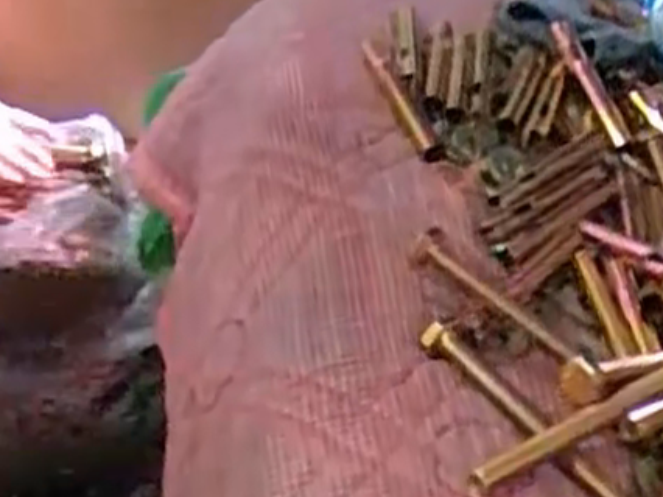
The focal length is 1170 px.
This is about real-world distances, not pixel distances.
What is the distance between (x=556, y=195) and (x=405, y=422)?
15.7 centimetres

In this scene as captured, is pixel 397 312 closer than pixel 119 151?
Yes

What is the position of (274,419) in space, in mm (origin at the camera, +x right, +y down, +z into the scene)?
(-20, 61, 422)

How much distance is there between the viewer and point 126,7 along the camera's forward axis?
3.495ft

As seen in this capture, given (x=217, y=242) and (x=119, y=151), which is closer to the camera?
(x=217, y=242)

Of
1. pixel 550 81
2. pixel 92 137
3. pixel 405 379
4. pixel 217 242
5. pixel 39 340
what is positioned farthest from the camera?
pixel 92 137

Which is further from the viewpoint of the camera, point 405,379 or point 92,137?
point 92,137

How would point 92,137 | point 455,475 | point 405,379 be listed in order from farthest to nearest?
point 92,137 > point 405,379 > point 455,475

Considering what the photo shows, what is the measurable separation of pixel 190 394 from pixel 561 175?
196 millimetres

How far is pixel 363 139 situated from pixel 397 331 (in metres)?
0.12

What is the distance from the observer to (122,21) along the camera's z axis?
1084 millimetres

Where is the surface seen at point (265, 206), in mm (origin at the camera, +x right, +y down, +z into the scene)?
(-29, -19, 518)

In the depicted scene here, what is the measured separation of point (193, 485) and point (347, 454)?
63 millimetres

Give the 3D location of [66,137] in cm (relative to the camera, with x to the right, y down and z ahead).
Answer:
(-20.9, -8.8, 92.7)

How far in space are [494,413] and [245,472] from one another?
0.09 meters

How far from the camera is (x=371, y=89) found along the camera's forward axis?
0.56 m

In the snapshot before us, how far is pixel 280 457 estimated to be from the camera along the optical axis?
0.41 metres

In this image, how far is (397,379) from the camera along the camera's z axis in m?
0.43

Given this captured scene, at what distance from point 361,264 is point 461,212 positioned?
6.1cm

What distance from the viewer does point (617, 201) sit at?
518 millimetres

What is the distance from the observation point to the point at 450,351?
44.0cm

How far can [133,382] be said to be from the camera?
2.669 feet

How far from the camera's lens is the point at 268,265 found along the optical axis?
0.49 metres
